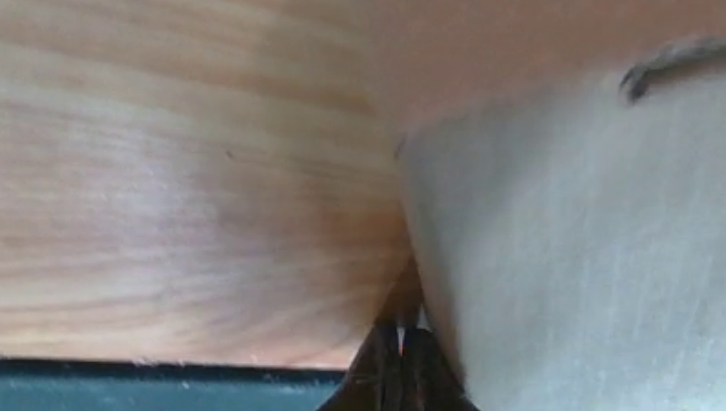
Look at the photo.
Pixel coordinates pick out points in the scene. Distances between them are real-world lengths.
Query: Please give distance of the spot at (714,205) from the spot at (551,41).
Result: roughly 2.8cm
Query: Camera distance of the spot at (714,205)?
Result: roughly 8.3cm
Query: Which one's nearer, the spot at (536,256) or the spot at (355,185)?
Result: the spot at (536,256)
